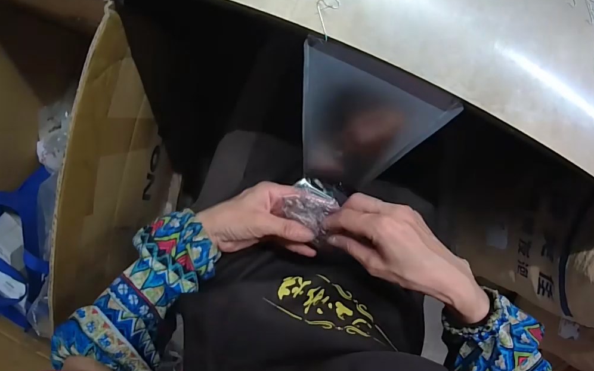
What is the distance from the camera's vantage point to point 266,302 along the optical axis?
0.366m

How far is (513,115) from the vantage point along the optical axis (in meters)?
0.288

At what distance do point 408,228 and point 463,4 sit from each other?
20.7 centimetres

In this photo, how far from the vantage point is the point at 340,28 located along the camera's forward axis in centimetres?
26.9

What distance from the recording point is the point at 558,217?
58.7 cm

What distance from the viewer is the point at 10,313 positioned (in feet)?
1.723

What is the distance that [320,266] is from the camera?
0.423 metres

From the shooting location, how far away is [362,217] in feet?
1.073

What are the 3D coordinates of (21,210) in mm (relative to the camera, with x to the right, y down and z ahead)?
(-454, 44, 476)

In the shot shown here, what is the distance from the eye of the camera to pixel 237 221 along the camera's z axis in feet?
1.236

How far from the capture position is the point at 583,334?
2.174 ft

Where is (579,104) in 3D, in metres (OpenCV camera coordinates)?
(0.287, -0.082, 0.287)

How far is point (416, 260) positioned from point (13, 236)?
0.669m

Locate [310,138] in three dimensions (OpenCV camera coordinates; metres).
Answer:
(0.013, -0.047, 0.365)
